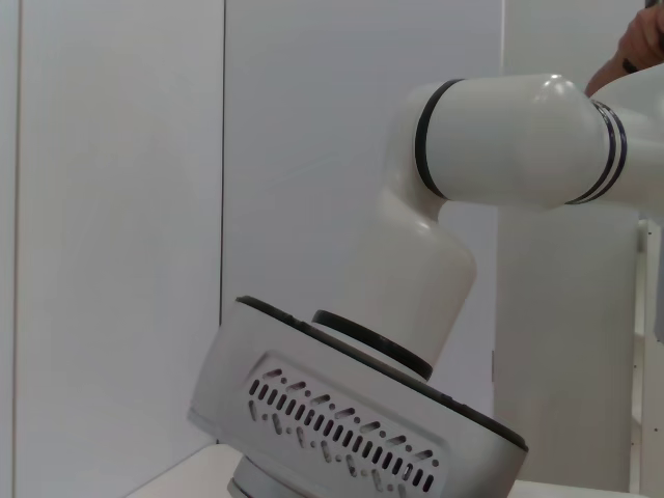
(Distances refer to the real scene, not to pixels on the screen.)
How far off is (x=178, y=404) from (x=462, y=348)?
1.256 feet

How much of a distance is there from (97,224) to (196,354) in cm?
26.8

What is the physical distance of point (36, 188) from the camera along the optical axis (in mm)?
577

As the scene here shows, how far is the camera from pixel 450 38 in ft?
2.862

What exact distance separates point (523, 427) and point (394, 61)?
1.362 meters

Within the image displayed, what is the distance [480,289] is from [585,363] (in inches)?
47.07

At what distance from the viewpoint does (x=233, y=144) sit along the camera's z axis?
3.063 ft

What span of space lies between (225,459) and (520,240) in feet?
4.284

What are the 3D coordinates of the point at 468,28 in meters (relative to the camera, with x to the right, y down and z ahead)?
(0.195, -0.305, 0.868)

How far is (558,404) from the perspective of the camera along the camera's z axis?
1889 mm

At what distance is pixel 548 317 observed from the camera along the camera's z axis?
1.884m

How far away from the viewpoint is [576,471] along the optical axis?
1905 millimetres

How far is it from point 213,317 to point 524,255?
124.8 cm

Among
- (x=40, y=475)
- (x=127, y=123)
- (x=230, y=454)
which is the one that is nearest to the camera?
(x=40, y=475)

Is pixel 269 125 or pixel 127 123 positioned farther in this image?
pixel 269 125

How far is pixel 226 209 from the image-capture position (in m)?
0.934

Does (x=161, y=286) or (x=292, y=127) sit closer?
(x=161, y=286)

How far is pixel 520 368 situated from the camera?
74.00 inches

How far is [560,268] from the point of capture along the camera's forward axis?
6.174 feet

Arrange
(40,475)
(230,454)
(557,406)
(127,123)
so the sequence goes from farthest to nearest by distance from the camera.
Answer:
1. (557,406)
2. (230,454)
3. (127,123)
4. (40,475)

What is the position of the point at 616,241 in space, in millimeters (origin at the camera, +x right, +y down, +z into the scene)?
(851, -32, 1862)

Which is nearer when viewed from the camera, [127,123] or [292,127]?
[127,123]

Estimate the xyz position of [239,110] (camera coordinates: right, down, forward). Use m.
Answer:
(-0.127, -0.209, 0.933)
